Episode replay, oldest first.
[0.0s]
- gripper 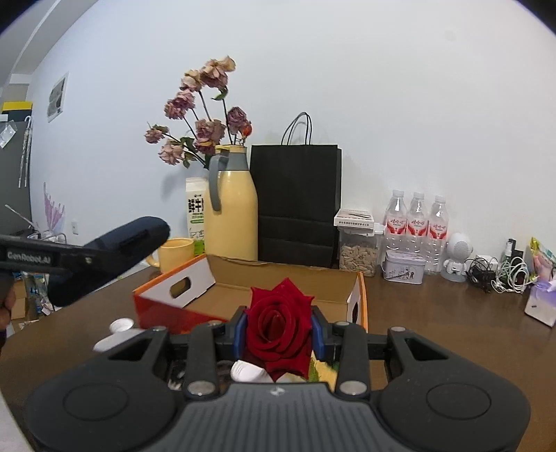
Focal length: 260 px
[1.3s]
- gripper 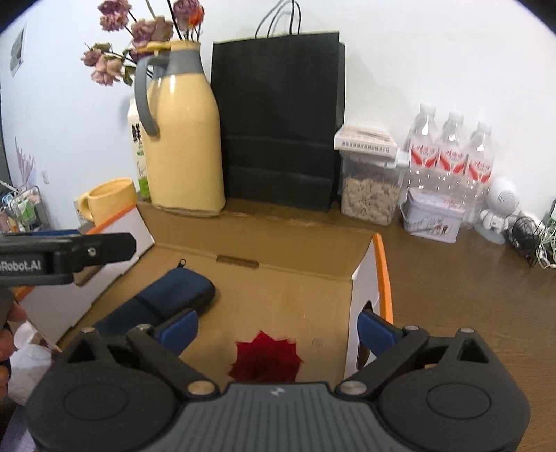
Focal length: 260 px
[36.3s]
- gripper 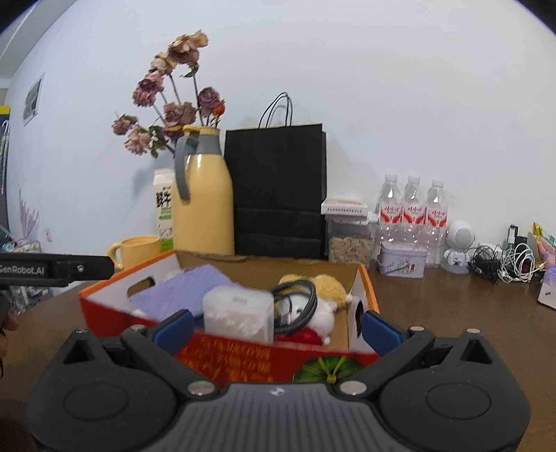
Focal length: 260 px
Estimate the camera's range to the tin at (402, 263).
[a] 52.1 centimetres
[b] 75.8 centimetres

a

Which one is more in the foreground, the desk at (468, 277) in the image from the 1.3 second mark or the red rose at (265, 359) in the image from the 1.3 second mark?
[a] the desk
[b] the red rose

b

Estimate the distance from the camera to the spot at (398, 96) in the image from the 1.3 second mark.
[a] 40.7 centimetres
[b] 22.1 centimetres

a

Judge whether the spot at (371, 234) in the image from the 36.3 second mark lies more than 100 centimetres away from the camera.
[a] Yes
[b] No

b

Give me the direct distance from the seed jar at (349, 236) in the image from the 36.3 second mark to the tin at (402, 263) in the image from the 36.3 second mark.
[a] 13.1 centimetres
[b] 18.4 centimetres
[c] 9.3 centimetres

a

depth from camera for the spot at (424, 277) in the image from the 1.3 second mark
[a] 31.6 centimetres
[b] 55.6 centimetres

a

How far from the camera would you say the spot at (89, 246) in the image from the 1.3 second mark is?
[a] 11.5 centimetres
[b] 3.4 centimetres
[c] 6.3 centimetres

a

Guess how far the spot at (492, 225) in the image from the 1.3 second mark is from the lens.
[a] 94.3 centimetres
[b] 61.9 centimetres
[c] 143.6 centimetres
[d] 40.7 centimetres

d

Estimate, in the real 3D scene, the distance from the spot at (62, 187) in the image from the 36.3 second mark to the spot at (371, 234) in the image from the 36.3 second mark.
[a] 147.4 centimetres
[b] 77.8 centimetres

a

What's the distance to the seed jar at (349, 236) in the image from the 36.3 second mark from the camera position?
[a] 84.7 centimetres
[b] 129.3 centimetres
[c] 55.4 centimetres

c

